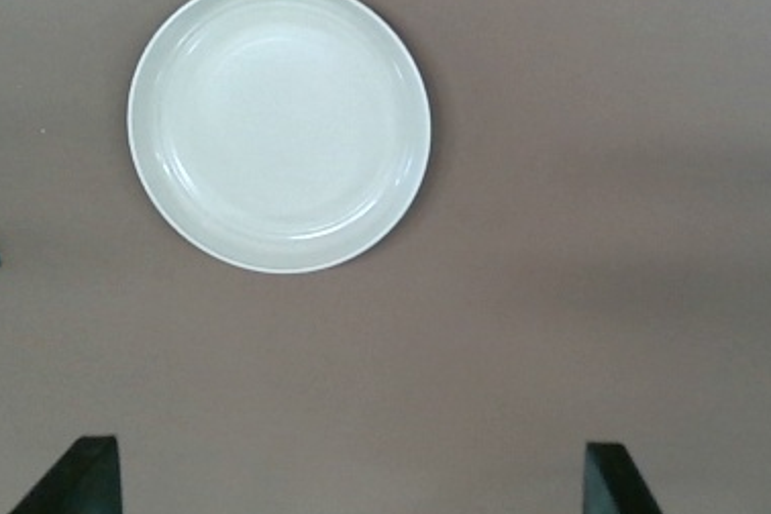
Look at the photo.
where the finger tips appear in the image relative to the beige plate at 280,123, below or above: below
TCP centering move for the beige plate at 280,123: left: 3 inches and up: 2 inches
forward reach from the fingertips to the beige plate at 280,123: 15 inches
